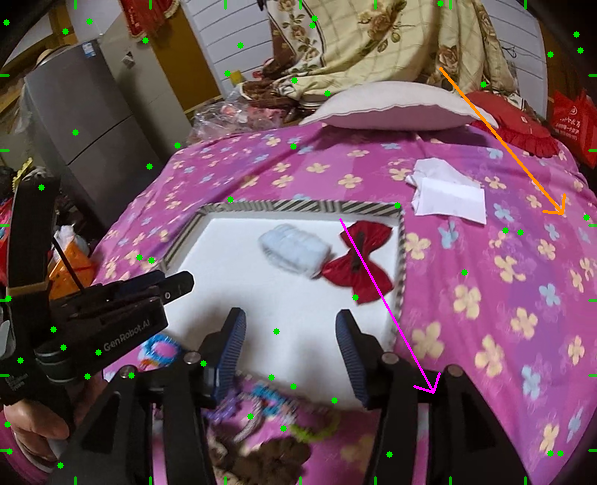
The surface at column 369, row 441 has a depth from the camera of 5.5 in.
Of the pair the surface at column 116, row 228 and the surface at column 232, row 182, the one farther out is the surface at column 116, row 228.
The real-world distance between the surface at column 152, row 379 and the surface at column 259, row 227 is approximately 12.0 in.
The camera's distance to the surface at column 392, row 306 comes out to 8.0 in.
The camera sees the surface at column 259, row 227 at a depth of 13.9 in.
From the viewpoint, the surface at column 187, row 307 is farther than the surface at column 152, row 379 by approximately 9.2 in.
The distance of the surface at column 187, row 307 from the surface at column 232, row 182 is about 10.6 in.
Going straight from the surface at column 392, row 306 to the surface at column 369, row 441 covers 5.2 in.
